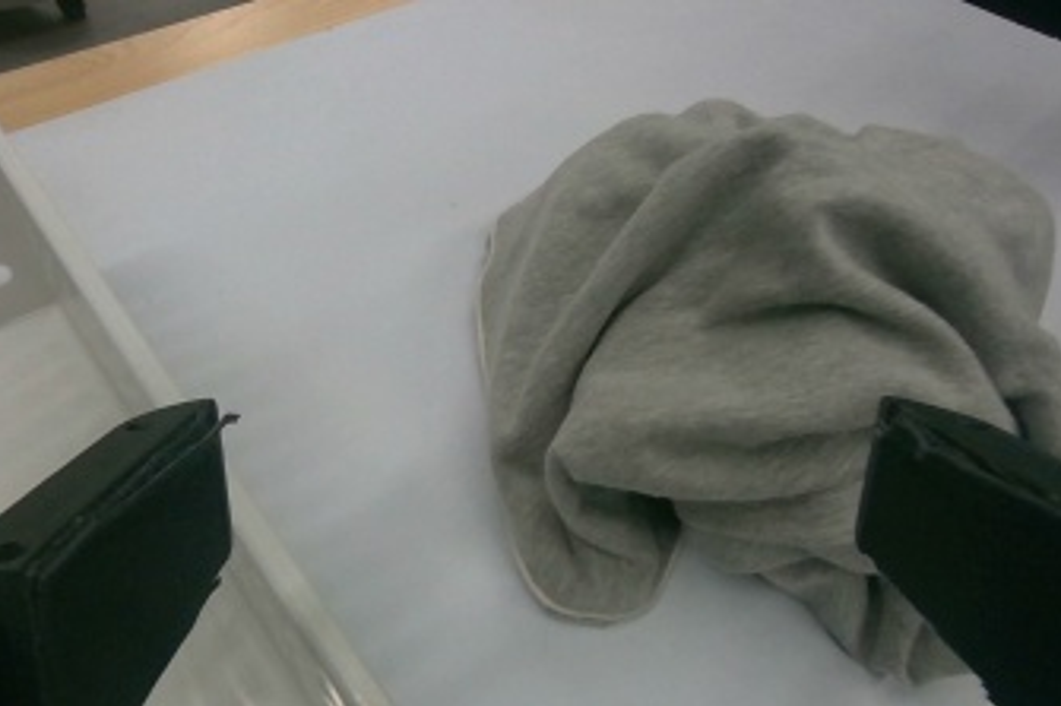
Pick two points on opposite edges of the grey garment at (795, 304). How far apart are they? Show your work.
Physical size ≈ 11.9 cm
Opposite edges: (746, 572), (829, 127)
Size in pixels = √((829 − 746)² + (572 − 127)²) = 453 px
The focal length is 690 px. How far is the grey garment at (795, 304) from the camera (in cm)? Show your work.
Distance = focal length × physical size / size in pixels = 690 × 11.9 / 453 = 18.1 cm
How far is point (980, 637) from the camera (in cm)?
7.4
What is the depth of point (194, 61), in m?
0.420
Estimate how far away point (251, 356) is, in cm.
26.4
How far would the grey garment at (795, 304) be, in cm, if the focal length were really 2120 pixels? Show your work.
Distance = focal length × physical size / size in pixels = 2120 × 11.9 / 453 = 55.7 cm
